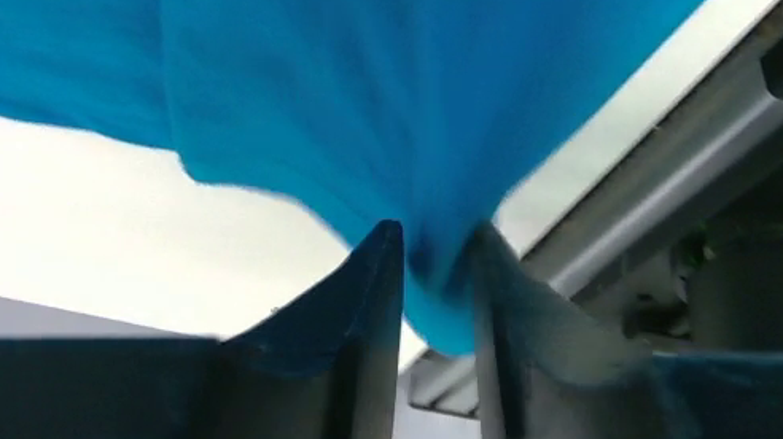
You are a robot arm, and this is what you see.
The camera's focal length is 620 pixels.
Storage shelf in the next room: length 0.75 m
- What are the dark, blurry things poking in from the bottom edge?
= They look like the gripper's two fingers.
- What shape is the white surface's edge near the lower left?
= It's a straight edge, slightly slanted.
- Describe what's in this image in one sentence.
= A close-up from a gripper camera shows two dark, blurry jaws at a bunched blue cloth, with a flat white surface and grey metal bars behind it.
- The cloth at <314, 11> — how far ahead of the fingertips along the approach axis? I need it in mm. Number only.
= 36
- Tell me whether the cloth at <314, 11> is left or right of the end effector.
= left
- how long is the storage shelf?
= The storage shelf is 0.75 m long.
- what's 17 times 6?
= 102
